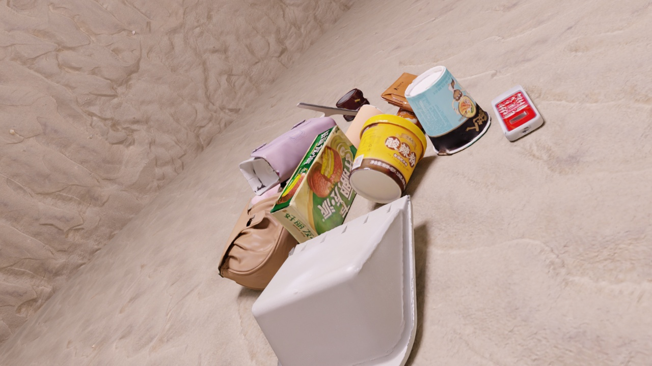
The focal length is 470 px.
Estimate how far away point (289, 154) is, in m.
0.968
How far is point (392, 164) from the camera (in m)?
0.741
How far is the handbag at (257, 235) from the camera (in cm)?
91.0
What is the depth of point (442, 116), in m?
0.729
